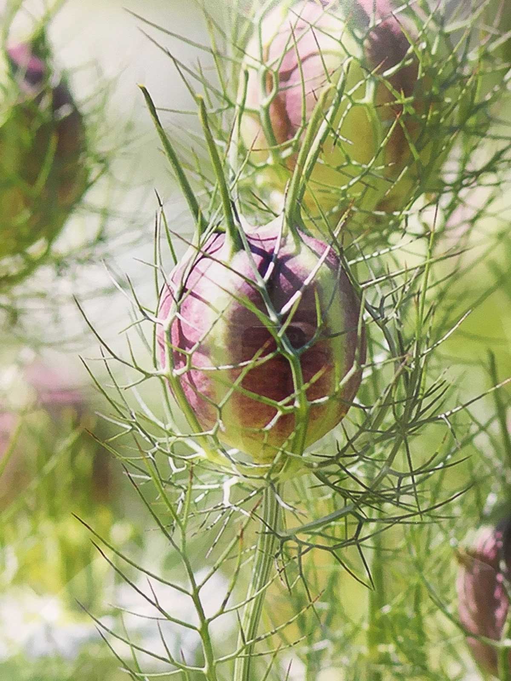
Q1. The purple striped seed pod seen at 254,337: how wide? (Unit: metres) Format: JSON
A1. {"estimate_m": 0.024}

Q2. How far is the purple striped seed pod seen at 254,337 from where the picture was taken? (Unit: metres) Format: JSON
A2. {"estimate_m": 0.153}

